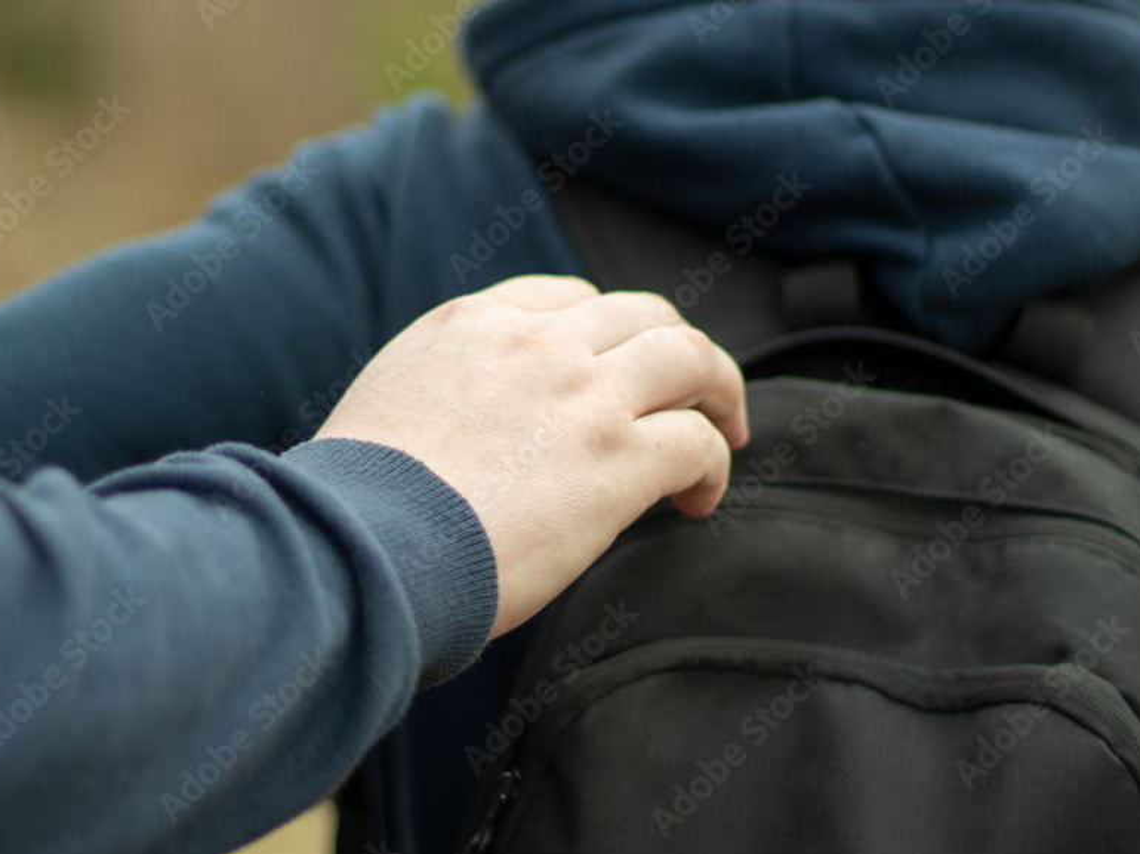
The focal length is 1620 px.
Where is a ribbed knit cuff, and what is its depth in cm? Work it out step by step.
Position in the image: (416, 545)
Edges: (342, 438), (481, 649)
Apparent span = √((481 - 342)² + (649 - 438)²) = 253 px
Actual span ≈ 7.5 cm
Distance from the camera = focal length · actual span / apparent span = 1620 · 7.5 / 253 = 48.0 cm
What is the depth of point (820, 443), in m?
0.63
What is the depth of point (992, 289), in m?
0.65
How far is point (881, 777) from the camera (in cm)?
57.3
